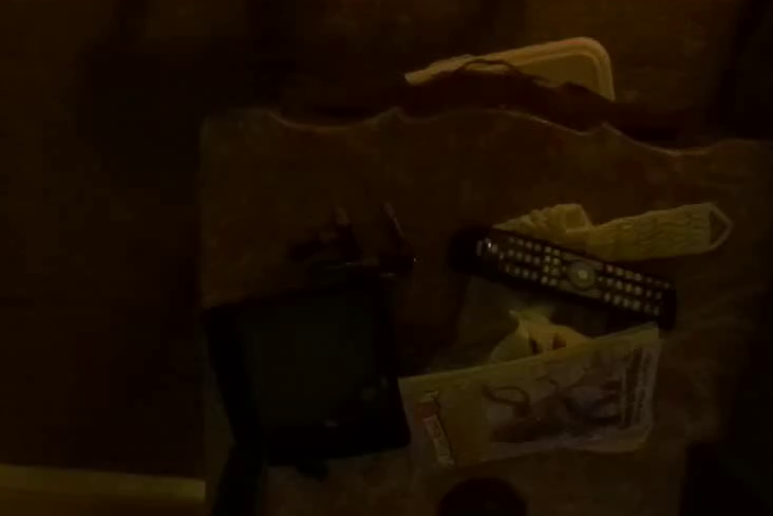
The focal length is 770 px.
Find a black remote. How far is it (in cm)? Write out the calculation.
Pixel: (520, 261)
Edges: (456, 242), (676, 304)
Size in the image = sqrt((676 - 456)^2 + (304 - 242)^2) = 229 px
True size: about 20.8 cm
Depth = focal length * true size / size in the image = 770 * 20.8 / 229 = 69.9 cm
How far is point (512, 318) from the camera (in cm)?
68.3
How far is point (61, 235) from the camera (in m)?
1.312
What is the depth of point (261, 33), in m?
1.161
